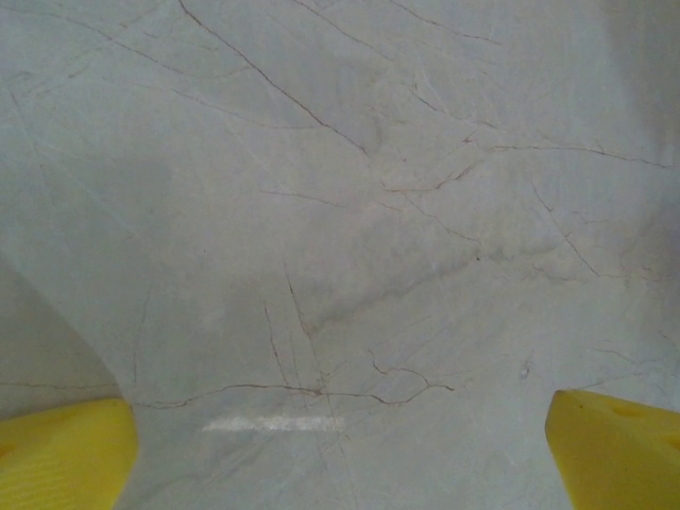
Measure how far the spot at [277, 187] and the spot at [220, 41] are from each other.
A: 0.057 meters
B: 0.035 meters
Answer: B
The spot at [82, 74] to the spot at [472, 224], how far?
A: 0.113 meters
B: 0.192 meters
Answer: A
I need to know which of the spot at [220, 41] and the spot at [472, 224] is farther from the camera.
A: the spot at [220, 41]
B: the spot at [472, 224]
Answer: B
Q: distance between the spot at [29, 407] and the spot at [139, 253]?
A: 0.037 meters
B: 0.010 meters
C: 0.019 meters
Answer: A
Estimate how far from the lens the spot at [29, 407] is.
A: 0.083 meters
B: 0.142 meters
Answer: A
Does the camera see the spot at [522, 298] from a shorter distance than the spot at [139, 253]?
A: No
B: Yes
Answer: A
